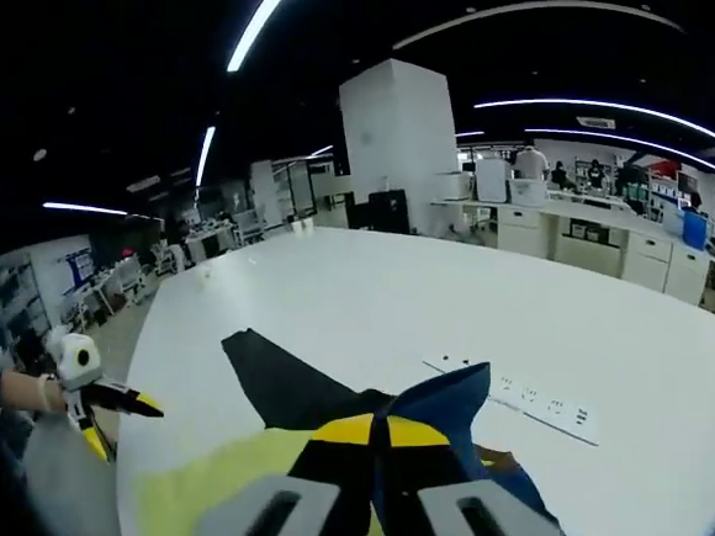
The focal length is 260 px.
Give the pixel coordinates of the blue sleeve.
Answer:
[443,403]

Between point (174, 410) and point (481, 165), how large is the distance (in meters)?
2.50

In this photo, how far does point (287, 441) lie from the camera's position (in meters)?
0.26

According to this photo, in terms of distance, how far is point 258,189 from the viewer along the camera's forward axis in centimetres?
556.4

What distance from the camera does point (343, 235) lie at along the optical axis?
4.560 ft

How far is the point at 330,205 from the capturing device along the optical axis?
6.16 meters

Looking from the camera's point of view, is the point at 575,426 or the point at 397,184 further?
the point at 397,184

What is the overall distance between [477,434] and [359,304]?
0.41m

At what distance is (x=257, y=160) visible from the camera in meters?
5.33

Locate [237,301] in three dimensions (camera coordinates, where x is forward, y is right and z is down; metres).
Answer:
(0.747, -0.378, 0.096)

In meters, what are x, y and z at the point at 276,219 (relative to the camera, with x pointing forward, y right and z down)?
(5.829, -1.894, -1.148)

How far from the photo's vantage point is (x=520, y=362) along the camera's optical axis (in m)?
0.33

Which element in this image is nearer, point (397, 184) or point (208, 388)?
point (208, 388)

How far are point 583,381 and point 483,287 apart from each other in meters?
0.36

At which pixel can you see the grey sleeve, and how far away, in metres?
(282, 378), 0.387 metres

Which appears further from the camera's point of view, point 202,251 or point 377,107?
point 202,251

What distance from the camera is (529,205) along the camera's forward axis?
69.82 inches

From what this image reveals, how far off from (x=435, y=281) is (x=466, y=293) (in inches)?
4.18

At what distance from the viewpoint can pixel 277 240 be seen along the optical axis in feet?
5.31
